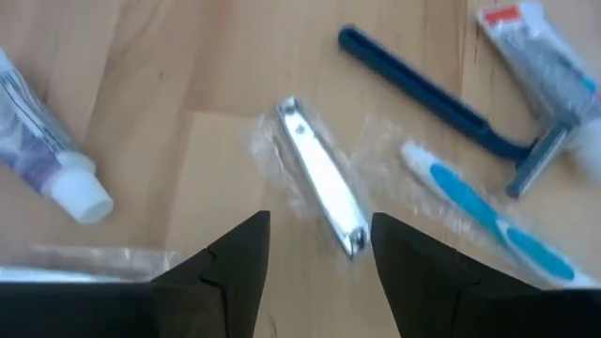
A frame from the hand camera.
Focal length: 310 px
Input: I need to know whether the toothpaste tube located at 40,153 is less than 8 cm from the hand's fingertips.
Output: no
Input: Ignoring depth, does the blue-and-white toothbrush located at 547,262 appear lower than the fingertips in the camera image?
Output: yes
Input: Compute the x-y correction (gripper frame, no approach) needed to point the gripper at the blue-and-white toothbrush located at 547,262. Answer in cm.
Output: right by 9.5 cm, then down by 2.5 cm
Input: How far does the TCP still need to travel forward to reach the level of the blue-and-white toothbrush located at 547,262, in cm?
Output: 1.1 cm
